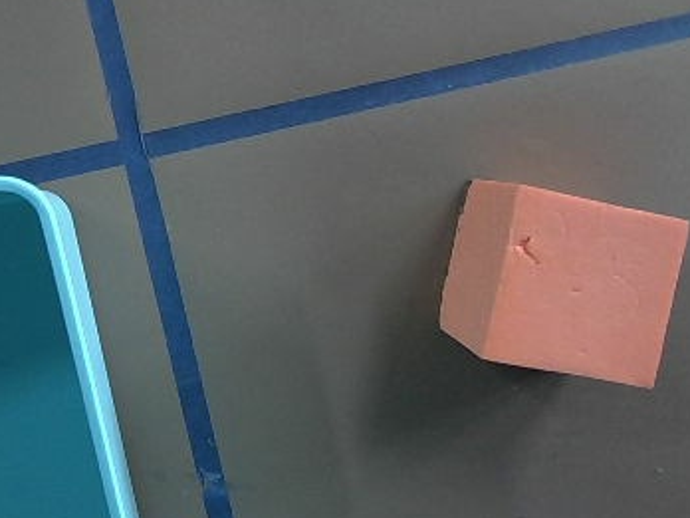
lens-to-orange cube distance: 312 mm
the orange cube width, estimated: 82 mm
